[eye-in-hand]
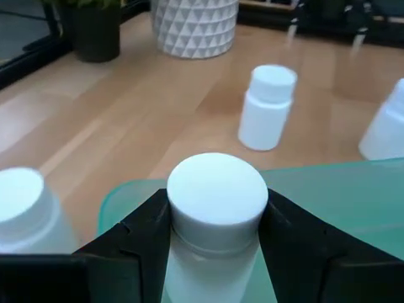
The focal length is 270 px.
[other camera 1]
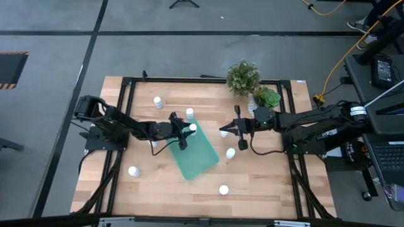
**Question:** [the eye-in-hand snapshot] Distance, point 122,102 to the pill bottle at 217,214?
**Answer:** 0.256 meters

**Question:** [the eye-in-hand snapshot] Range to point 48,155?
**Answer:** 0.238 meters

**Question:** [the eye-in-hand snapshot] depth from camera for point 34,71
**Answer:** 0.353 meters

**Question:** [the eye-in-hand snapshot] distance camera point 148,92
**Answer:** 0.329 meters

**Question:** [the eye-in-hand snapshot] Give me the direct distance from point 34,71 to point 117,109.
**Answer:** 0.156 meters

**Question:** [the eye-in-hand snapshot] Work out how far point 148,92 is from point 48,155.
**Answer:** 0.141 meters

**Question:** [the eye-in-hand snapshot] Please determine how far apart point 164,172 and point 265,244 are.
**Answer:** 0.150 meters

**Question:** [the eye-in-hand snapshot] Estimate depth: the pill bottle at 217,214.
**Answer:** 0.087 meters

